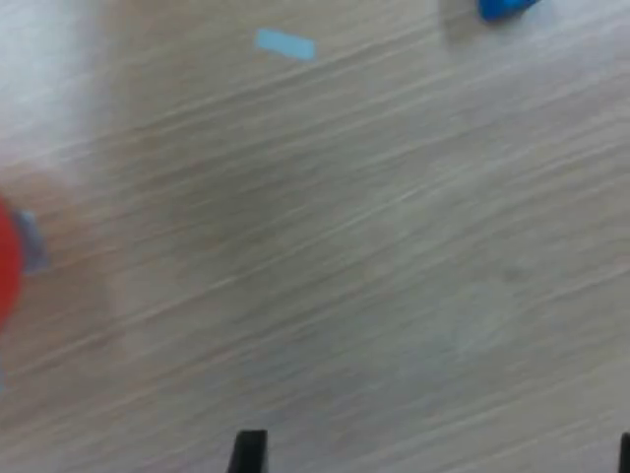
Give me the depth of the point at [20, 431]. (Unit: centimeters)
Depth: 24.8cm.
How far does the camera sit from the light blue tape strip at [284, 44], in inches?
9.5in or so.
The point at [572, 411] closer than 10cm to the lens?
no
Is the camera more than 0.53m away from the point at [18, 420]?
no
